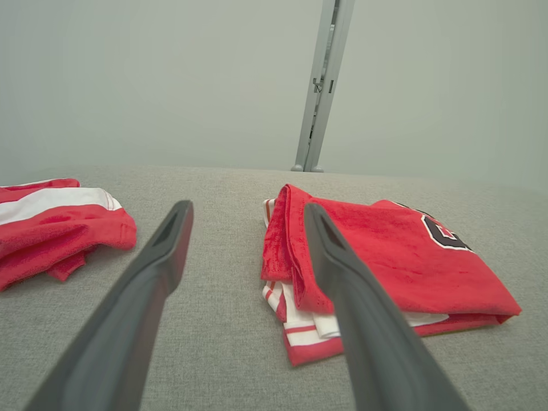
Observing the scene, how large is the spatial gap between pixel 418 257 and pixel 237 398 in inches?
7.88

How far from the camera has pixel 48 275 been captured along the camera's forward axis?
0.24 metres

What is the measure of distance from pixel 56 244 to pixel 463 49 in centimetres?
103.7

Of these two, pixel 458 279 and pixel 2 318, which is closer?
pixel 2 318

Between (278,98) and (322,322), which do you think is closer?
(322,322)

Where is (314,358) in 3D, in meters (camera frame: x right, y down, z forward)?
(0.030, 0.116, 0.217)

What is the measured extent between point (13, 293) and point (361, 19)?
0.89m

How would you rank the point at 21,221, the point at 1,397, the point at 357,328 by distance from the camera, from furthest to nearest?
the point at 21,221, the point at 1,397, the point at 357,328

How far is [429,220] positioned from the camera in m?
0.31

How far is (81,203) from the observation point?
28.3cm

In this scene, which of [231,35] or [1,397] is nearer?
[1,397]

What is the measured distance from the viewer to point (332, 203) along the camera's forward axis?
31.4 cm

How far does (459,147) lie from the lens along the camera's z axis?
3.158 feet

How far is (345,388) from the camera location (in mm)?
212

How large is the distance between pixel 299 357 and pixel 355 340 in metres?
0.17

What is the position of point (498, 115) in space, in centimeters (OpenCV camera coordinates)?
(69.8, -28.3, 92.1)

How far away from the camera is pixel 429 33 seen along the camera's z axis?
0.77 meters

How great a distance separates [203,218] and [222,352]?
17.2 centimetres

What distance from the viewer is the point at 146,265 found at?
0.07 metres

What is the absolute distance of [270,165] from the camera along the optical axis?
898 mm

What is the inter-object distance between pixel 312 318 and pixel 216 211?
18.7 cm

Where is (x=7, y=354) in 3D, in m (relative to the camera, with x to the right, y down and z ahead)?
(-0.197, 0.112, 0.180)

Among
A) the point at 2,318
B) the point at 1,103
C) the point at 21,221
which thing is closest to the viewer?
the point at 2,318
